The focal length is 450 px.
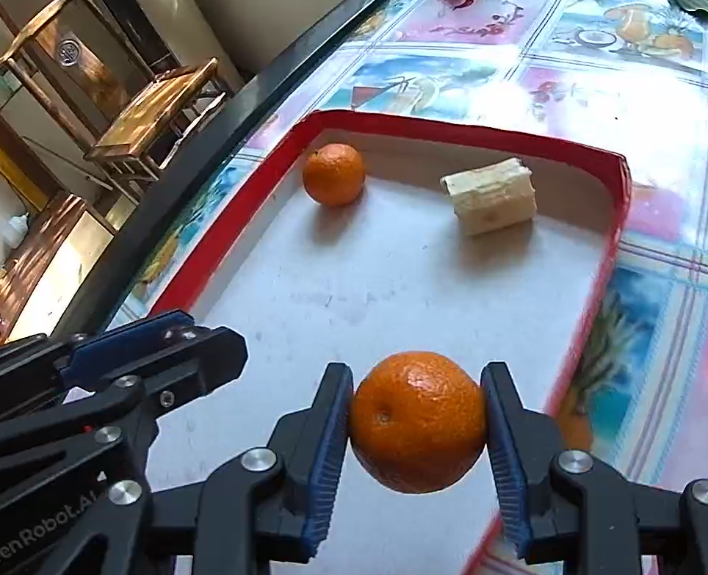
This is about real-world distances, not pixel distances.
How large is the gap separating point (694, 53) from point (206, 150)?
0.392 meters

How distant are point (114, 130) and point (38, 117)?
545 millimetres

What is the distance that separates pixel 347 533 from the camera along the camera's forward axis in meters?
0.165

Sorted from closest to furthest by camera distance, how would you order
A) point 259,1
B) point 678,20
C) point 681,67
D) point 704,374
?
point 704,374 < point 681,67 < point 678,20 < point 259,1

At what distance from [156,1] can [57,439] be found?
70.98 inches

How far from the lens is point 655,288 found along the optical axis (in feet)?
0.536

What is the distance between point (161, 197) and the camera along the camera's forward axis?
0.351 meters

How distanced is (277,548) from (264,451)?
2.0 cm

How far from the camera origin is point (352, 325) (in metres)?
0.214

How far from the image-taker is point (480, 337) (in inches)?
7.30

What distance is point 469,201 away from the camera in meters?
0.191

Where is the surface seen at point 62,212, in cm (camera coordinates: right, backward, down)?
(-116.4, -149.8, -27.1)

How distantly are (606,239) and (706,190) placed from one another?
68 millimetres

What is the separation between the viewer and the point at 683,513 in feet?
0.184

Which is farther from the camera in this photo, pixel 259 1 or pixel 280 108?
pixel 259 1

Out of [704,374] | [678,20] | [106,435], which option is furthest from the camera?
[678,20]

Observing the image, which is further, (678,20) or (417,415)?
(678,20)

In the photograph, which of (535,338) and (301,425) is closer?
(301,425)

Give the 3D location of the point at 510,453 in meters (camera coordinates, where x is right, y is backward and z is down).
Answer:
(0.030, -0.080, 0.033)

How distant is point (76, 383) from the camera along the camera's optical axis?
0.456 ft

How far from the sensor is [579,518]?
0.062 m

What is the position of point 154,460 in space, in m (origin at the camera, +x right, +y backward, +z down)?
(-0.112, -0.220, 0.095)

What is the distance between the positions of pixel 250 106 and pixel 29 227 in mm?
1829
